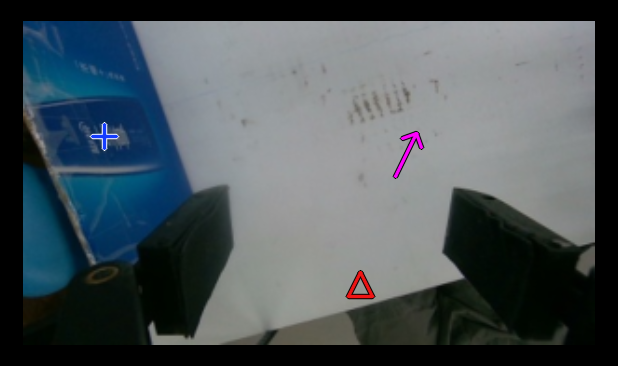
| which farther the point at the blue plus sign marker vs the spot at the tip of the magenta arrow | spot at the tip of the magenta arrow |
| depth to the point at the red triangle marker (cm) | 36 |
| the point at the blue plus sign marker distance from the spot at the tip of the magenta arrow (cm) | 29 |
